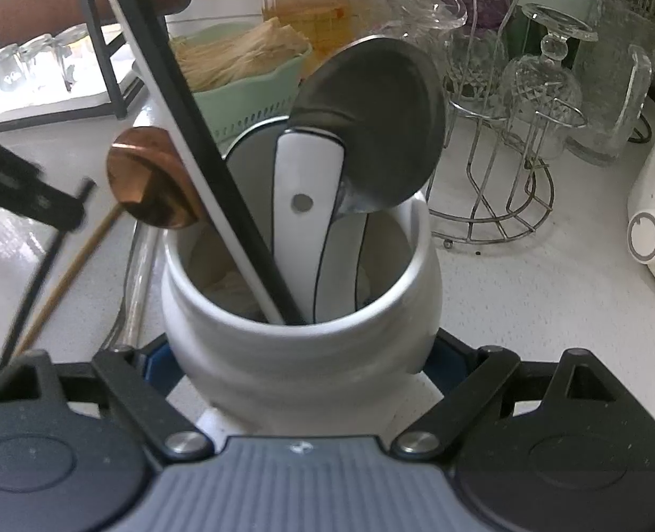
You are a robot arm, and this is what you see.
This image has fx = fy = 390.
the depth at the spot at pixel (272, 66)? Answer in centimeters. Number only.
27.1

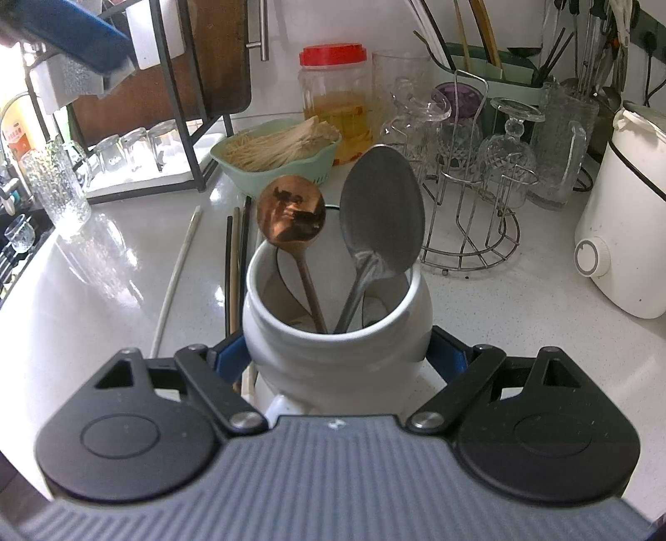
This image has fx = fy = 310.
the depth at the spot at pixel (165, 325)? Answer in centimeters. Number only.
24.6

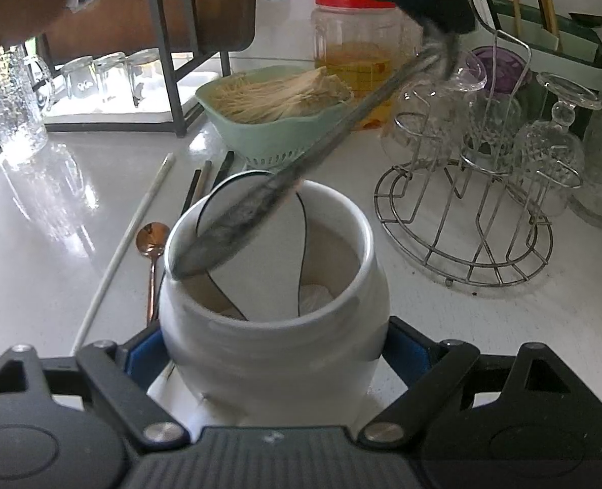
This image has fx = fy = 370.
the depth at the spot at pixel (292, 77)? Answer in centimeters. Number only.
33.1

